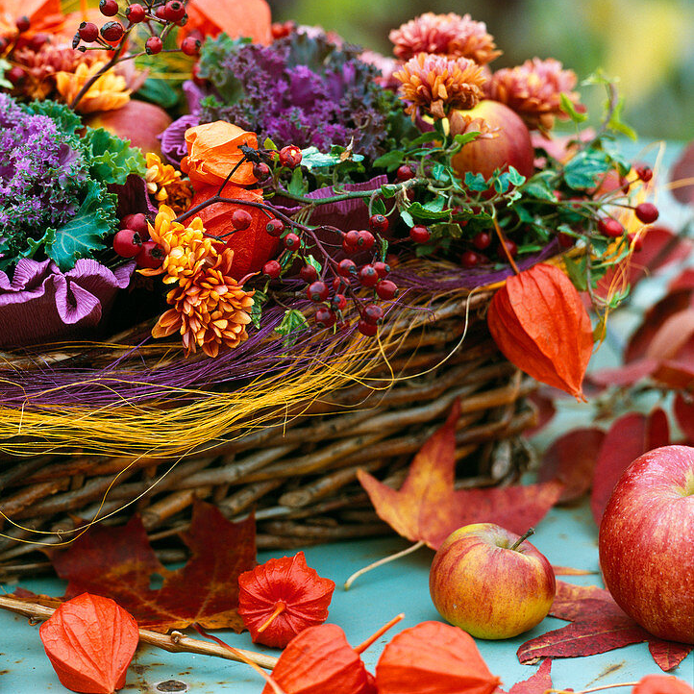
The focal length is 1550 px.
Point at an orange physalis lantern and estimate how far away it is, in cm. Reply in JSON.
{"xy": [543, 327], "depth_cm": 69.0}
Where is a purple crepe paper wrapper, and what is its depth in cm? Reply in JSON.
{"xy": [6, 298], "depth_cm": 62.9}
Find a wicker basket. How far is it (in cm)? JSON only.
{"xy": [231, 476], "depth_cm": 68.8}
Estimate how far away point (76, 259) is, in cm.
65.1
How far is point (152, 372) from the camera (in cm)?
65.4
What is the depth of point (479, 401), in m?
0.73
